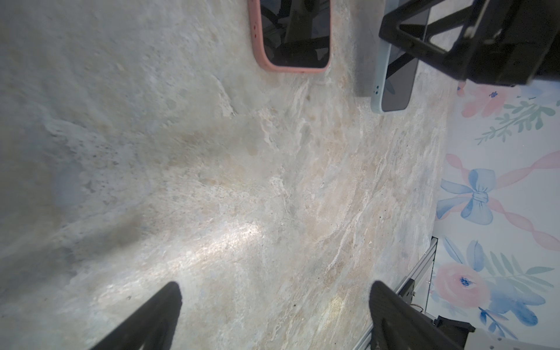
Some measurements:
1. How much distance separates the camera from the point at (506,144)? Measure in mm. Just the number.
466
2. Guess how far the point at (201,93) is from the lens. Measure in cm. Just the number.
11.9
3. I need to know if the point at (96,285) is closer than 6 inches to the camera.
Yes
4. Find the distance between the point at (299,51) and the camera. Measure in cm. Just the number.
14.7
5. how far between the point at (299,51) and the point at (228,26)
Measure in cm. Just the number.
5.3
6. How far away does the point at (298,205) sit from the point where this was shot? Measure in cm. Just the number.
19.2
